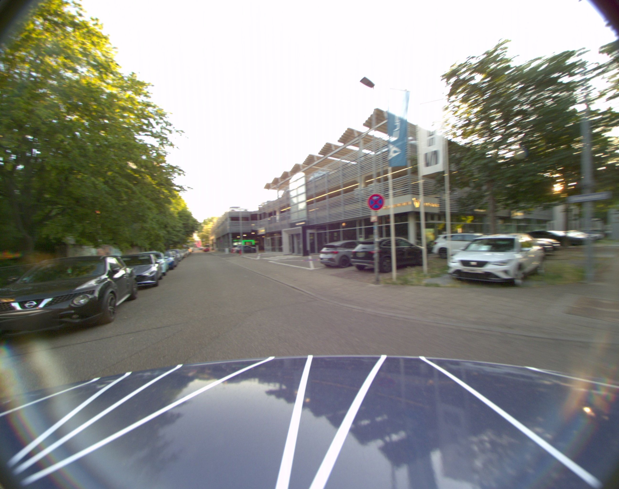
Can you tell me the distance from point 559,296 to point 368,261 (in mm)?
5715

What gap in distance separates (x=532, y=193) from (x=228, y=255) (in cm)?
3875

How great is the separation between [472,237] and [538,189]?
476 centimetres

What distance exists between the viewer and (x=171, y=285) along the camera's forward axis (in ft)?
33.3

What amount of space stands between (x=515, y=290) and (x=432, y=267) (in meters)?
4.11

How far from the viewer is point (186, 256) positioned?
3754cm

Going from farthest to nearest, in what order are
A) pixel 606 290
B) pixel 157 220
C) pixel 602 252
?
1. pixel 602 252
2. pixel 157 220
3. pixel 606 290

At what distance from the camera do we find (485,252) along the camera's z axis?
23.3 feet

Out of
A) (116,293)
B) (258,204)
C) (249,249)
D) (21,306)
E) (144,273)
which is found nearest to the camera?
(21,306)

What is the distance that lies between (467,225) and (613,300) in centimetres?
1523

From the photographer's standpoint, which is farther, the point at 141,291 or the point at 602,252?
the point at 602,252

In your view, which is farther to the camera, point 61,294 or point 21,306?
point 61,294

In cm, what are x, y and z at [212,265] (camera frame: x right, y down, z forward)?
(-946, 175, 2088)

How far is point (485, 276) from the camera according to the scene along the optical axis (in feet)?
20.3

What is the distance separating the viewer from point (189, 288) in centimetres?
929

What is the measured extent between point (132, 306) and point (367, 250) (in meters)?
9.14

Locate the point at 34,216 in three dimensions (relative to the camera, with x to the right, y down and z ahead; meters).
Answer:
(-13.06, -1.43, 10.26)

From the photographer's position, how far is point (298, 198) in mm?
24784

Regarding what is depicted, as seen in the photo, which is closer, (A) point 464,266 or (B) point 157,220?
(A) point 464,266

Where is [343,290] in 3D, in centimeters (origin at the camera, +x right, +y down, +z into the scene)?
(114, 154, 761)

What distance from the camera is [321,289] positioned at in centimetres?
788

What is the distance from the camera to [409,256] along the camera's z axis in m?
10.8

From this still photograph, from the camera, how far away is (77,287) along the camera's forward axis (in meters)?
4.63
